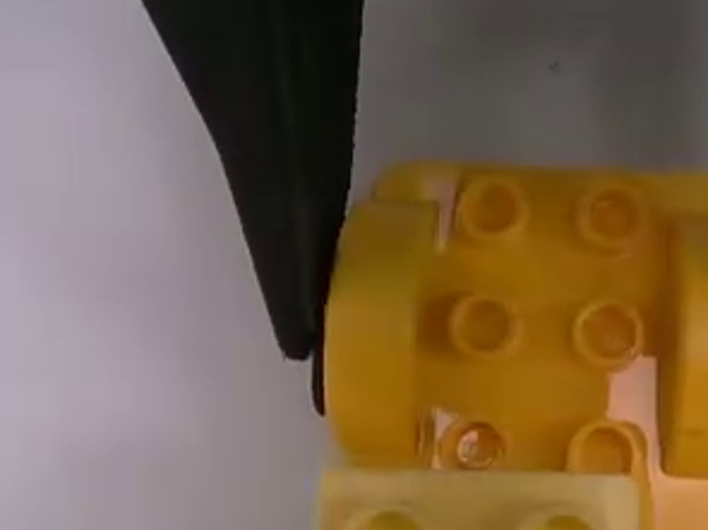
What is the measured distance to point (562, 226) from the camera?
0.405 ft

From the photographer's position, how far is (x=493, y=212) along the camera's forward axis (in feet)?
0.413

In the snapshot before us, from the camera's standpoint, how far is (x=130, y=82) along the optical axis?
0.535 feet

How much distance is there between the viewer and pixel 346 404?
0.118 m

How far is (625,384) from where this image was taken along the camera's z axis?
11.7 cm

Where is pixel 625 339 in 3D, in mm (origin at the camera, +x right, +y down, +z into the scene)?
(35, 10, 118)

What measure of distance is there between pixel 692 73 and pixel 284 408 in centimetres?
8.4

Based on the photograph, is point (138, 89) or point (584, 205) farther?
point (138, 89)

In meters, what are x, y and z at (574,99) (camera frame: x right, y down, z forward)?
(0.036, -0.027, 0.150)

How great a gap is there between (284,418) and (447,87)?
5.9 cm

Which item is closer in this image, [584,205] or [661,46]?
[584,205]

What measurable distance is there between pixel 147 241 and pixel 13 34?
0.045 m

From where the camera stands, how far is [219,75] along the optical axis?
0.323 ft

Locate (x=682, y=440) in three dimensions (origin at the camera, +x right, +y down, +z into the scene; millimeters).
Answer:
(41, 22, 112)

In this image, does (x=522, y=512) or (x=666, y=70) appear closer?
(x=522, y=512)

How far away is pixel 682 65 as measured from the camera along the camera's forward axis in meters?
0.149

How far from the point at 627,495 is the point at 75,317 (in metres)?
0.097

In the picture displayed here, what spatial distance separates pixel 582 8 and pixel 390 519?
9.7 cm

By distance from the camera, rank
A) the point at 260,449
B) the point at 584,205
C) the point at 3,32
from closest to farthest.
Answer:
1. the point at 584,205
2. the point at 260,449
3. the point at 3,32

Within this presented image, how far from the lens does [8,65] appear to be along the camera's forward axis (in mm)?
168

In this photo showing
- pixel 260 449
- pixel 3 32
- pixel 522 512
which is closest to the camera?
pixel 522 512

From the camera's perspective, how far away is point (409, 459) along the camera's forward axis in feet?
0.390

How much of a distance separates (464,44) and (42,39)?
0.236ft
